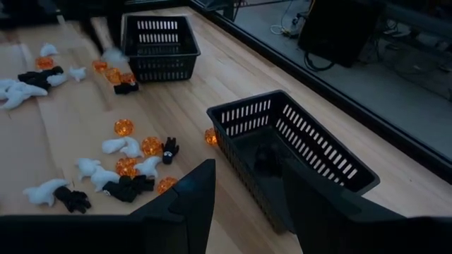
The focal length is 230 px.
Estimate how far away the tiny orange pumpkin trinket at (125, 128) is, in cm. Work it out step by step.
Actual size: about 2.4 cm
Edges: (114, 128), (133, 128)
Size in the image = 133 - 114 = 19 px
Distance from the camera = focal length * actual size / size in the image = 230 * 2.4 / 19 = 29.1 cm
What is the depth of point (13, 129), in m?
0.273
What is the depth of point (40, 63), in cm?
36.4
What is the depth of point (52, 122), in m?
0.288
